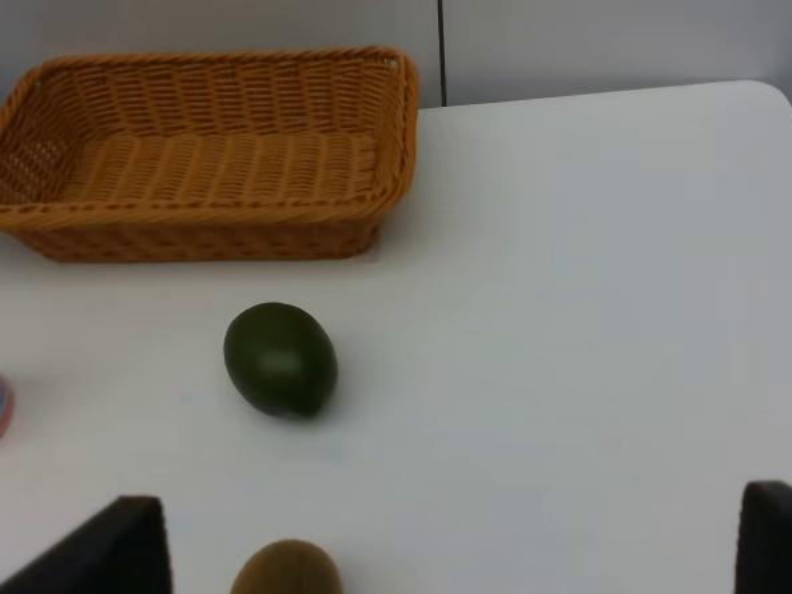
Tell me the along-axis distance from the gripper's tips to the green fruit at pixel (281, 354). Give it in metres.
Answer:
0.293 metres.
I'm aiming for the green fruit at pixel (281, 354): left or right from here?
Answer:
Left.
